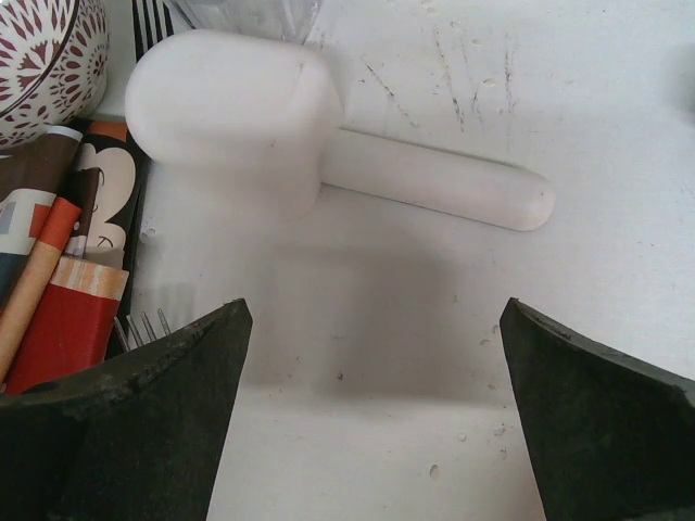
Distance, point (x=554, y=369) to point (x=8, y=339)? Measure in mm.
about 199 millimeters
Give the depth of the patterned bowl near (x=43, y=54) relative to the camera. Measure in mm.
about 158 millimeters
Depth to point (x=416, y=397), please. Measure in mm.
about 169 millimeters
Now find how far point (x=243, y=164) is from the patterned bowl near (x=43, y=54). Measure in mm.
about 84 millimeters
